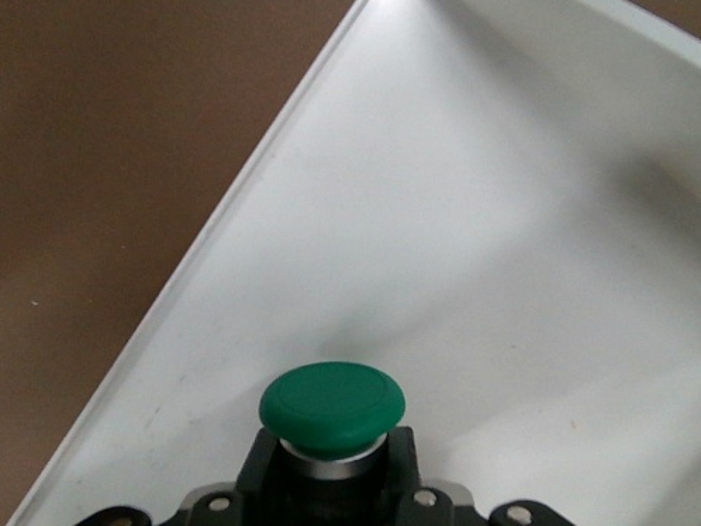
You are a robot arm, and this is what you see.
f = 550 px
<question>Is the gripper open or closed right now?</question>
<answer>Can't tell, no jaws visible</answer>
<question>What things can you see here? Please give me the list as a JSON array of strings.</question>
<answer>["white tray", "brown surface", "green rounded pad", "silver metal collar", "black mount with screws"]</answer>
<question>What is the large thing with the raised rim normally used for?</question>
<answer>Holding items</answer>
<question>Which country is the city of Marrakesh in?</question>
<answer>Morocco</answer>
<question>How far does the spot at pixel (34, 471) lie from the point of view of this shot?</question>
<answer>264 millimetres</answer>
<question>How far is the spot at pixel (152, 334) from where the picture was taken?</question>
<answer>169 millimetres</answer>
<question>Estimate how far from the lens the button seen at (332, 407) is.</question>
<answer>131 millimetres</answer>
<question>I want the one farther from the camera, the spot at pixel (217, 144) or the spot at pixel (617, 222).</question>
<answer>the spot at pixel (217, 144)</answer>
